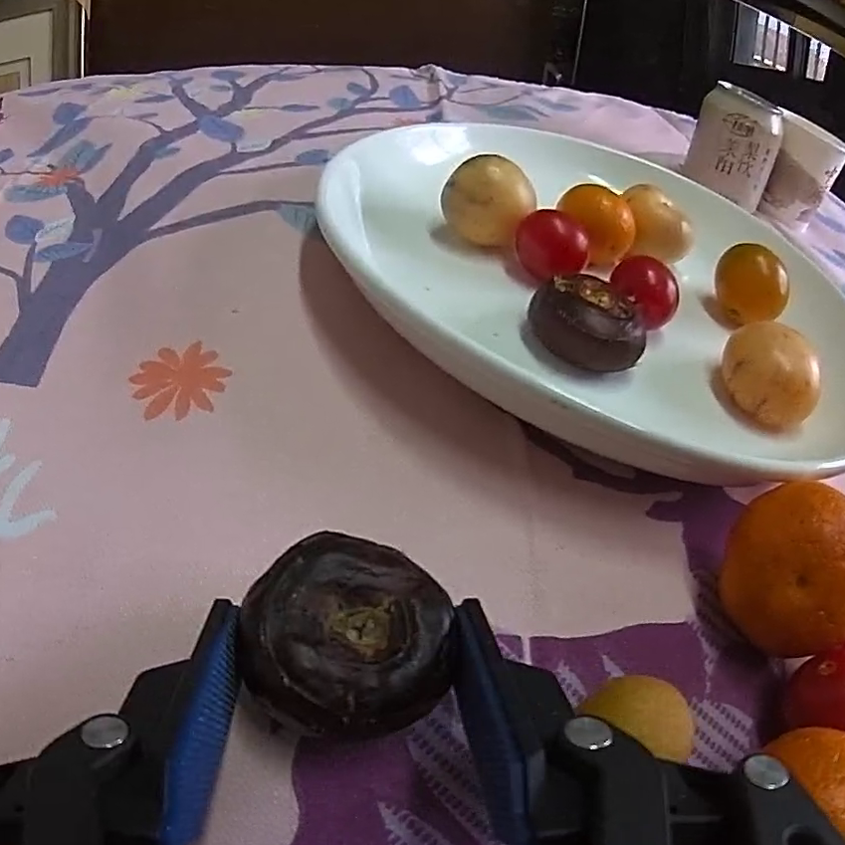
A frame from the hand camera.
From the image, the width of the dark purple-brown fruit @ 344,626 is estimated at 4 cm.
Comparing how far the white plate and the dark purple-brown fruit @ 344,626 are from the camera, the nearer is the dark purple-brown fruit.
The yellow fruit @ 643,707 sits 11 cm from the camera.
The vector from the yellow fruit @ 643,707 to the white plate @ 455,303 has a length of 15 cm.
